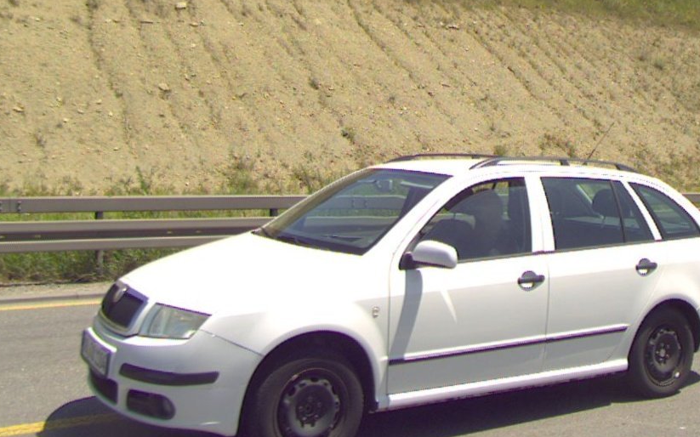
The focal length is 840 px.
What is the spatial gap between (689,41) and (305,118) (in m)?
16.8

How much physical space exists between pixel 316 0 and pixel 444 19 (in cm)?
360

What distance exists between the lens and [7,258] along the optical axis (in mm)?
9255

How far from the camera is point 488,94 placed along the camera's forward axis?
1943 cm

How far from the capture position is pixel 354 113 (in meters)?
17.1

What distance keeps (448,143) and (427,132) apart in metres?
0.49

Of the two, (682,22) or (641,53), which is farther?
(682,22)

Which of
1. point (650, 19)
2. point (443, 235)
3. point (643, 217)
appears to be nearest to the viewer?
point (443, 235)

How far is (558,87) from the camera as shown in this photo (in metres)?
21.1

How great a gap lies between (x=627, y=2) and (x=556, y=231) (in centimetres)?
2510

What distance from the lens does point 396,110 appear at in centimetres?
1772

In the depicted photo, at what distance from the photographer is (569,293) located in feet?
15.5

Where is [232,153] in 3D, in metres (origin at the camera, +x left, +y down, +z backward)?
(2.02, -1.10, -14.79)

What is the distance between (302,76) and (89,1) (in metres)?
4.62

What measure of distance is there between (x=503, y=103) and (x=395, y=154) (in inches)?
167

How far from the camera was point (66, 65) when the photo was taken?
615 inches

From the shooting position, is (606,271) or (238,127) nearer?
(606,271)

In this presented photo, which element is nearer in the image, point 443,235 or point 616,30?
point 443,235

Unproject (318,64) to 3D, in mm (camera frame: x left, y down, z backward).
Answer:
(663, -3266, -18294)

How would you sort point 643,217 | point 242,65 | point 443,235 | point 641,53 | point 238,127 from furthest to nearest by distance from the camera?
point 641,53 > point 242,65 > point 238,127 > point 643,217 > point 443,235

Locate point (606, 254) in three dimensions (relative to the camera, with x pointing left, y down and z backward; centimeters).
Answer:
(-153, 20, -488)

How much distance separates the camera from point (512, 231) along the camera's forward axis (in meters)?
4.63

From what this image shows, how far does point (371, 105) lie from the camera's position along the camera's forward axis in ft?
57.6
